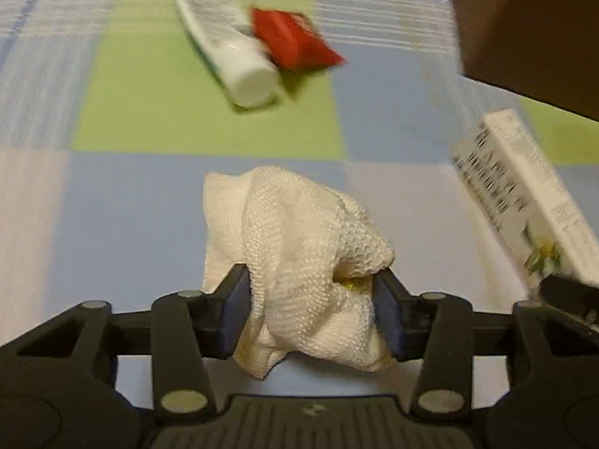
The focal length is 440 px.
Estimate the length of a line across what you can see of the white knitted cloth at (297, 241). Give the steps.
Actual size: about 5.7 cm
Edges: (297, 350), (298, 175)
Size in the image = sqrt((298 - 297)^2 + (350 - 175)^2) = 175 px
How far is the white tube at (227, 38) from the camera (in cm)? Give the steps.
Actual size: about 3.3 cm
Edges: (200, 54), (249, 26)
Size in the image = sqrt((249 - 200)^2 + (54 - 26)^2) = 56 px
Distance = focal length * actual size / size in the image = 440 * 3.3 / 56 = 25.9 cm
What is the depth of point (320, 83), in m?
0.26
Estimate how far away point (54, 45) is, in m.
0.24
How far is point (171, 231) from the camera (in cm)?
19.5
